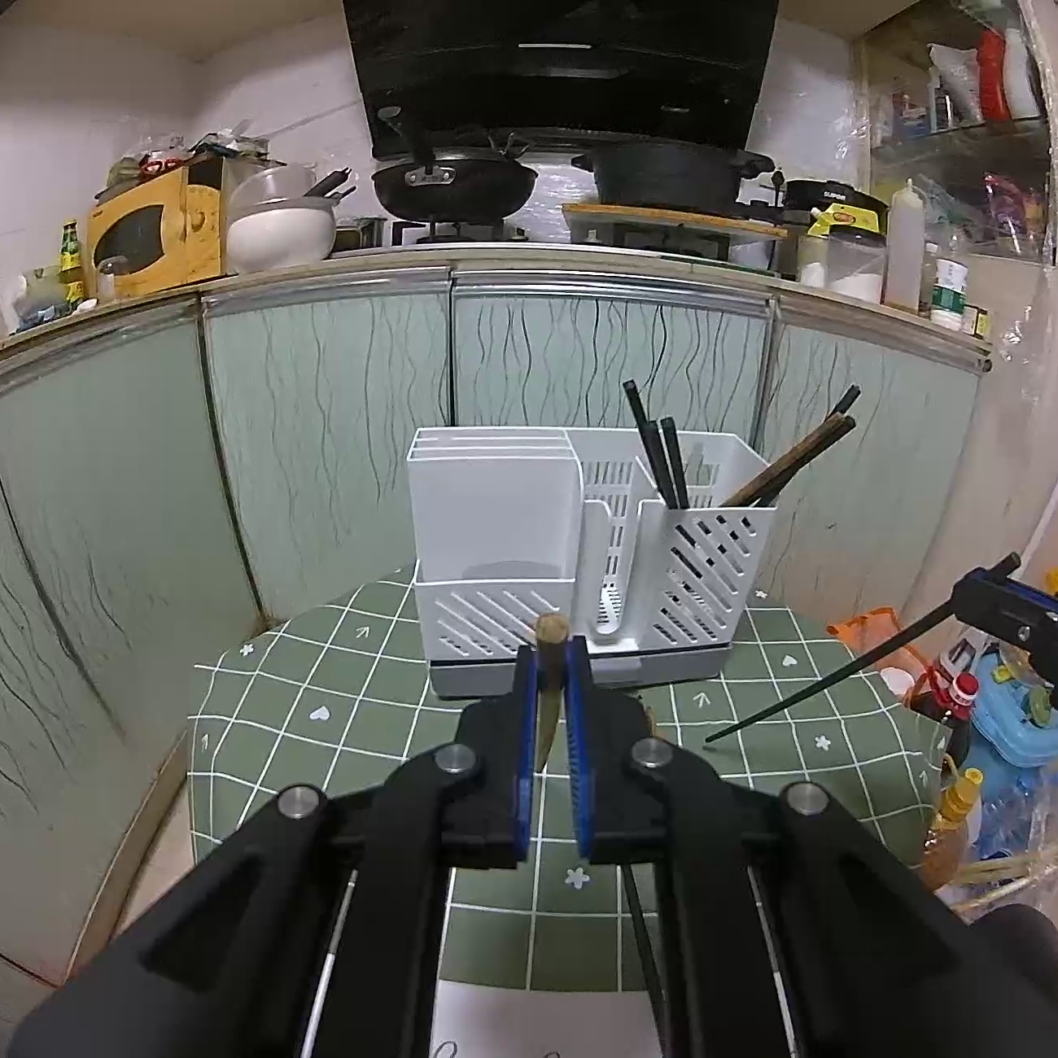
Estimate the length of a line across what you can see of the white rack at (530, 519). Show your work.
Actual size ≈ 23.8 cm
Edge pixels: (419, 564), (765, 541)
Size in pixels = √((765 - 419)² + (564 - 541)²) = 347 px
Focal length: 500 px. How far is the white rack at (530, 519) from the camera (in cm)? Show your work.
Depth = focal length · actual size / size in pixels = 500 · 23.8 / 347 = 34.3 cm
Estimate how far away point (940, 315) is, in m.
0.596
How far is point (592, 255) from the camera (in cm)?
59.4
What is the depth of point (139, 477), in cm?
56.5
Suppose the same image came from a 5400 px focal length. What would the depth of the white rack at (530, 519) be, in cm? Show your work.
Depth = focal length · actual size / size in pixels = 5400 · 23.8 / 347 = 370.4 cm
